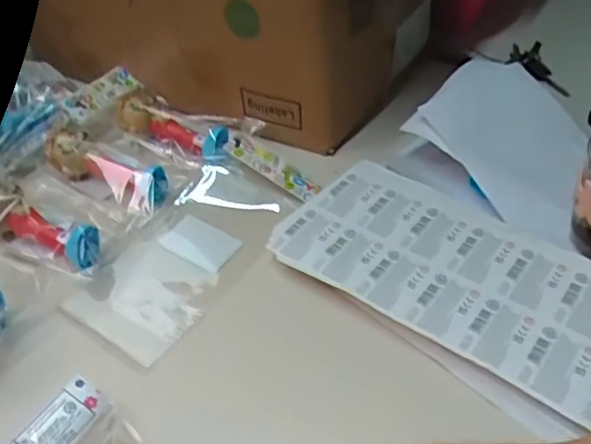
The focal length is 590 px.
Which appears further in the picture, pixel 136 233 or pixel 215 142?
pixel 215 142

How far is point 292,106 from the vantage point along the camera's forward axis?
555mm

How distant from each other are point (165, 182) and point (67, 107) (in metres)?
0.143

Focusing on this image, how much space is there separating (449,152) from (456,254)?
4.34 inches

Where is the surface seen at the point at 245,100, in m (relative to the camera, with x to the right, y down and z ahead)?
(-0.050, -0.120, 0.582)

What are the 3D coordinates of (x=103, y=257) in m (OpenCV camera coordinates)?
(-0.157, 0.029, 0.478)

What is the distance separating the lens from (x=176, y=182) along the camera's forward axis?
53.7cm

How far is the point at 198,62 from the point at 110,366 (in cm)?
31.3

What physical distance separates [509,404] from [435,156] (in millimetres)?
233

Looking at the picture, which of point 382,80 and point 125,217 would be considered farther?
point 382,80

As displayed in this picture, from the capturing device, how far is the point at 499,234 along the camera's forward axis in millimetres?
454

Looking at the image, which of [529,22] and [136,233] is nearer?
[136,233]

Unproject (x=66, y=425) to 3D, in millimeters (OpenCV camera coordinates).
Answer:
(-136, 121, 349)

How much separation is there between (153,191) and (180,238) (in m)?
0.049

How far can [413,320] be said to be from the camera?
0.399m

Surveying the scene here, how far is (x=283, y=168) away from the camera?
53.7 centimetres

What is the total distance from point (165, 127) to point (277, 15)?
0.519ft

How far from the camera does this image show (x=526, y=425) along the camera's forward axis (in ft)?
1.190

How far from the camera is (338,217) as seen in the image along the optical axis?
1.584 ft

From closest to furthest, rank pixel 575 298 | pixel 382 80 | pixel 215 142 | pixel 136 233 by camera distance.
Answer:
1. pixel 575 298
2. pixel 136 233
3. pixel 215 142
4. pixel 382 80

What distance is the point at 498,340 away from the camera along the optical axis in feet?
1.257

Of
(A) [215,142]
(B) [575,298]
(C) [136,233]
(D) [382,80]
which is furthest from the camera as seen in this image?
(D) [382,80]

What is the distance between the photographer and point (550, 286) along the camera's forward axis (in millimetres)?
417
